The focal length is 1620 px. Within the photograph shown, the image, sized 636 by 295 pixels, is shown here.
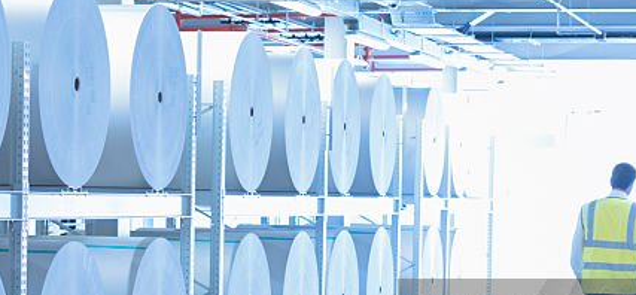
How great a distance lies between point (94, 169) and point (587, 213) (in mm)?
3218

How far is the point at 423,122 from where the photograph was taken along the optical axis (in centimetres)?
1739

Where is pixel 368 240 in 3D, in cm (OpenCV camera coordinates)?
(50, 92, 1601)

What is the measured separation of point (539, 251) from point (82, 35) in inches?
691

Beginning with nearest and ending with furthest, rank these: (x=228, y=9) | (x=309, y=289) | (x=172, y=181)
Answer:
(x=172, y=181), (x=309, y=289), (x=228, y=9)

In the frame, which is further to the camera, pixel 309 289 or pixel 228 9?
pixel 228 9

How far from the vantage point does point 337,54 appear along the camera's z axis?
2063cm

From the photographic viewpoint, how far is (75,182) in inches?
377

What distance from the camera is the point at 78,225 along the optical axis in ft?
48.7

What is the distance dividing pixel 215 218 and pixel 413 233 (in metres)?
6.13

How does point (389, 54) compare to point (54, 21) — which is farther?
point (389, 54)

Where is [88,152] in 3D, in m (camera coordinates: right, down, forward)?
(-1.39, 0.03, 9.75)

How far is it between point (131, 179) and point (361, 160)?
5.48m

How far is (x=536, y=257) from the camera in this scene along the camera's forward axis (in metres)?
26.1

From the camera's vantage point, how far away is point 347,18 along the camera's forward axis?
65.7 ft

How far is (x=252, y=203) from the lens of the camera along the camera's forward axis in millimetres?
12452

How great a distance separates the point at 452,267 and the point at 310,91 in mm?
6704

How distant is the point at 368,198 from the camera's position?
1548cm

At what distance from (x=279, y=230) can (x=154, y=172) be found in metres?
3.33

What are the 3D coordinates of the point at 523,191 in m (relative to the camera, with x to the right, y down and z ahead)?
(3.45, 0.74, 27.37)

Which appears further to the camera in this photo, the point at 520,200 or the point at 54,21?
the point at 520,200

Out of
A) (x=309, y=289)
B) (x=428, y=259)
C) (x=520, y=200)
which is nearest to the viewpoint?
(x=309, y=289)

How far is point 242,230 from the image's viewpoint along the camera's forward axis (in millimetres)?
13203
